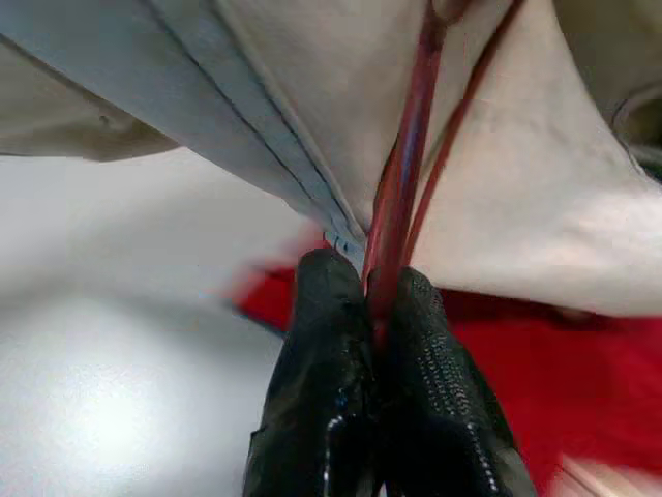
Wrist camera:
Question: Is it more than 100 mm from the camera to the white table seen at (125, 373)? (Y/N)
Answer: Y

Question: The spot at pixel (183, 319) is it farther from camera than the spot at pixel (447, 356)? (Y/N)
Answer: Y

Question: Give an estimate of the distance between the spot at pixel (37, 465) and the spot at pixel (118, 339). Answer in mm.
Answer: 85

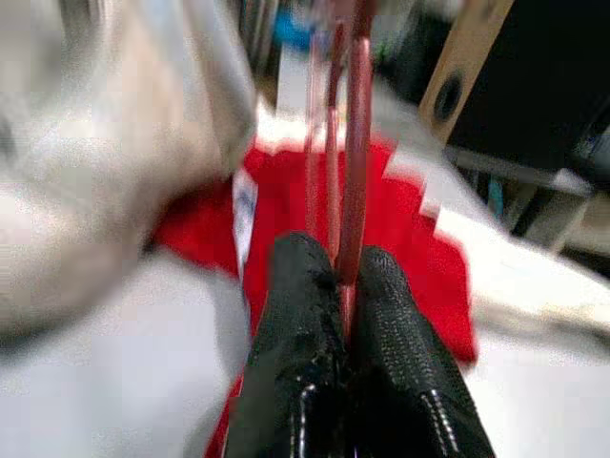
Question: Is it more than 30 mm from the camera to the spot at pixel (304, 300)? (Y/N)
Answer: Y

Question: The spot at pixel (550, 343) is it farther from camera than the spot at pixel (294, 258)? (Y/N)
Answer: Y

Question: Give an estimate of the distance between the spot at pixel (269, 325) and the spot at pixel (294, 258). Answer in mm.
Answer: 17

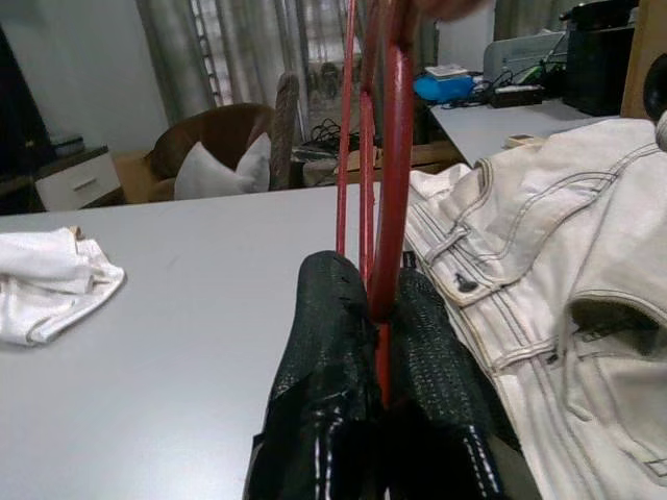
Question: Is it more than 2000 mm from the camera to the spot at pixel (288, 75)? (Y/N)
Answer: N

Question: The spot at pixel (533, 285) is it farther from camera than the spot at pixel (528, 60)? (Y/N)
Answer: N

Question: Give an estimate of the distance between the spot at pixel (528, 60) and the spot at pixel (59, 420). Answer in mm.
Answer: 1423

